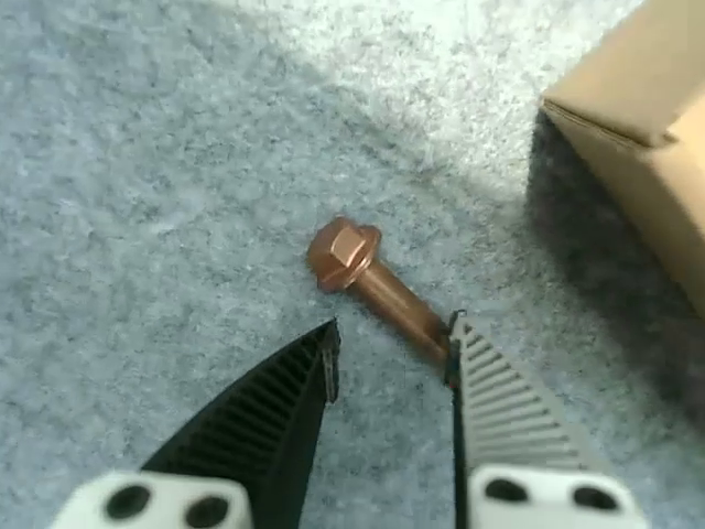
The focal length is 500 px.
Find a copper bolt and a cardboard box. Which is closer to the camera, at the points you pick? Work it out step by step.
Copper bolt: pixel (344, 263), depth ≈ 12.2 cm
Cardboard box: pixel (628, 107), depth ≈ 8.3 cm
Depths: 8.3 < 12.2
Closer to the camera: cardboard box
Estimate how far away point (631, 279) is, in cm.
13.4
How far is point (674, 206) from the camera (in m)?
0.079
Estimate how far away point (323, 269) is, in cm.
12.6
